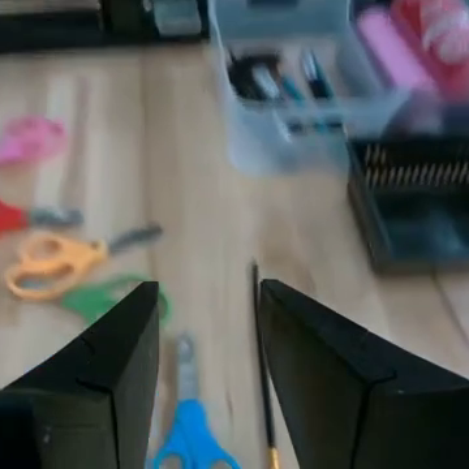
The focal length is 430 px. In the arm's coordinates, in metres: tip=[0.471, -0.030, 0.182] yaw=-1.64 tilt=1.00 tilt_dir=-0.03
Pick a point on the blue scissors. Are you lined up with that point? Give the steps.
Blue scissors: at (193, 444)
Where the gripper would land if it went straight down: (217, 441)
Error right in the picture ~ -0.015 m
Error up in the picture ~ -0.002 m
Picture right, in the arm's axes = (cos(yaw), sin(yaw)) = (cos(-1.64), sin(-1.64)) = (-0.069, -0.998)
Picture up, in the arm's axes = (-sin(yaw), cos(yaw)) = (0.998, -0.069)
Move = error right * picture right + error up * picture up = -0.015 * (-0.069, -0.998) + (-0.002) * (0.998, -0.069) = (-0.001, 0.015) m
New position = tip + move = (0.471, -0.030) + (-0.001, 0.015) = (0.470, -0.015) m
Length of the move = sqrt((-0.001)**2 + 0.015**2) = 0.015 m
Lined up (within 0.02 m)? 0.015 < 0.02, so yes
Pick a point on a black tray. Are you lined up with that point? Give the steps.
Black tray: at (468, 201)
Where the gripper would land if it went straight down: (217, 441)
Error right in the picture ~ 0.226 m
Error up in the picture ~ 0.186 m
Picture right, in the arm's axes = (cos(yaw), sin(yaw)) = (cos(-1.64), sin(-1.64)) = (-0.069, -0.998)
Picture up, in the arm's axes = (-sin(yaw), cos(yaw)) = (0.998, -0.069)
Move = error right * picture right + error up * picture up = 0.226 * (-0.069, -0.998) + 0.186 * (0.998, -0.069) = (0.170, -0.238) m
New position = tip + move = (0.471, -0.030) + (0.170, -0.238) = (0.641, -0.268) m
Length of the move = sqrt(0.170**2 + (-0.238)**2) = 0.292 m
Lined up (within 0.02 m)? 0.292 >= 0.02, so no
